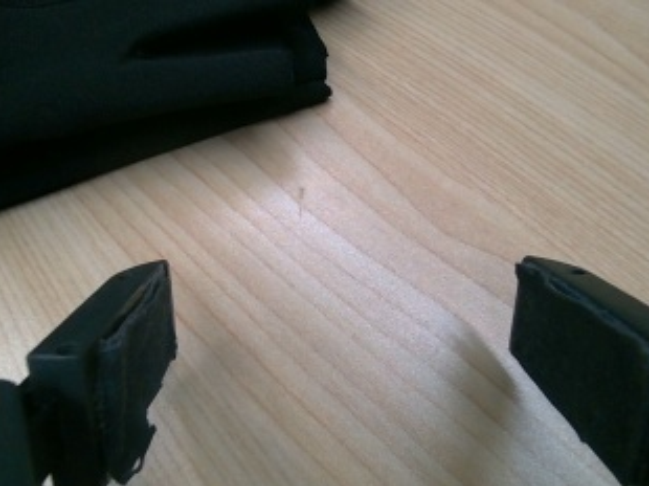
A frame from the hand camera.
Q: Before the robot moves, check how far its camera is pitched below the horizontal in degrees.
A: 60
